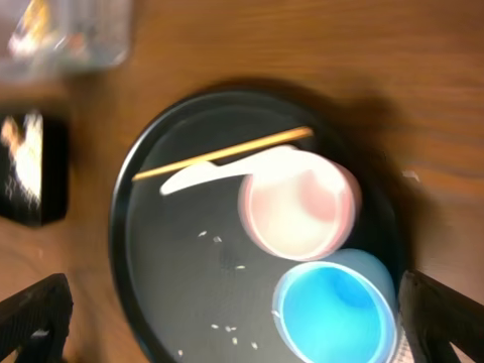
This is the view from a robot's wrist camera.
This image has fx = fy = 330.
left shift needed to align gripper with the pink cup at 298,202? no
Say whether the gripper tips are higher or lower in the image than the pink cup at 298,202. lower
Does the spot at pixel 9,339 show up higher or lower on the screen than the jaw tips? lower
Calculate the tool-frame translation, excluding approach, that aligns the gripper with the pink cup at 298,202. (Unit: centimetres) right 4.7 centimetres; down 4.5 centimetres
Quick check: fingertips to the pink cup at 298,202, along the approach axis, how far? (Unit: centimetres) 14.3 centimetres
